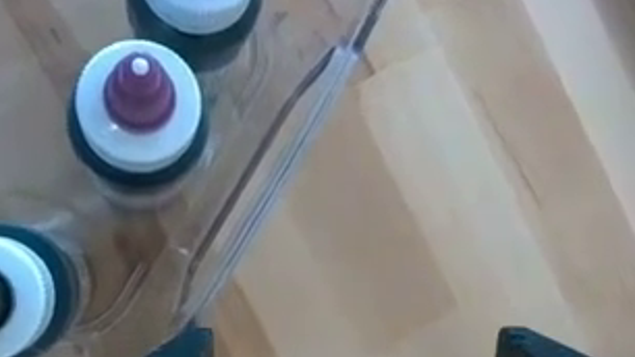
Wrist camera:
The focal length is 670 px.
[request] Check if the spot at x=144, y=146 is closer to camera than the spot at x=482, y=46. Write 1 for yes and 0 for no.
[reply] 1
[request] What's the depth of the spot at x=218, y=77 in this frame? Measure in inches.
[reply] 10.1
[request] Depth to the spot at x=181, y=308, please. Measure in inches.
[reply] 9.5
